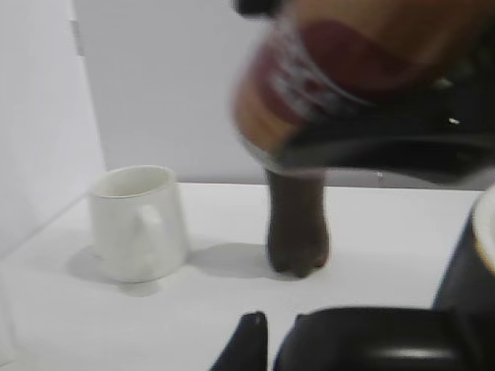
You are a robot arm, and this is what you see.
Input: Suppose a bug flipped the camera feed horizontally. Would the white mug then show up to the right or left of the handle?
Output: right
Input: If the camera photo were rotated 180 degrees, which side of the handle would the white mug appear on: right or left?
Output: right
Input: In a y-up frame laid over the photo, is the y component of the offset vector from the handle toward the white mug negative or positive?
Output: positive
